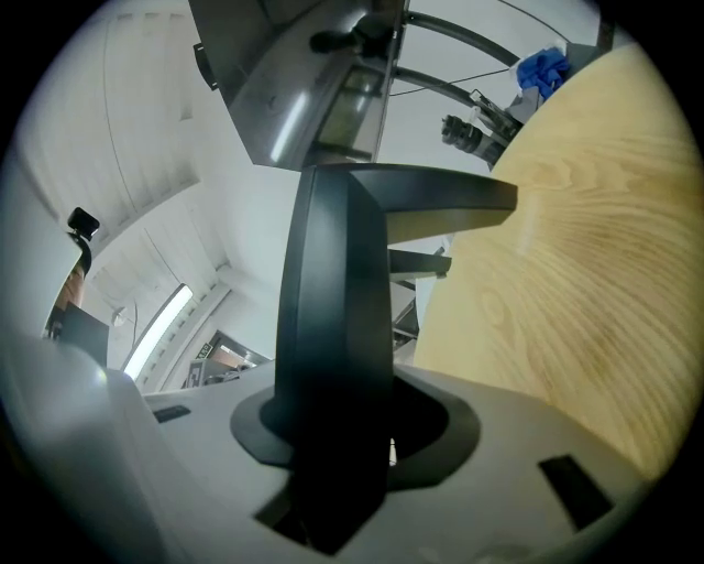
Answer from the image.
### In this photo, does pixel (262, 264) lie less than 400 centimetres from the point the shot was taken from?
yes

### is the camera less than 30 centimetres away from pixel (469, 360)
yes

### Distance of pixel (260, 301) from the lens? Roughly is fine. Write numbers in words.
two hundred five centimetres

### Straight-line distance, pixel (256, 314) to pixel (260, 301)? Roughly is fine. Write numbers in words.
twenty-two centimetres

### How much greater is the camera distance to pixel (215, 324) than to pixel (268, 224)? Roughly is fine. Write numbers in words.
fifty-eight centimetres

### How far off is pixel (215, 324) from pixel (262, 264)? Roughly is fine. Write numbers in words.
one hundred twenty-one centimetres

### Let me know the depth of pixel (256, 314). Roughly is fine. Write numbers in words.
two hundred nine centimetres

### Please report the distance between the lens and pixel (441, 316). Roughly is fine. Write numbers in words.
twenty-six centimetres

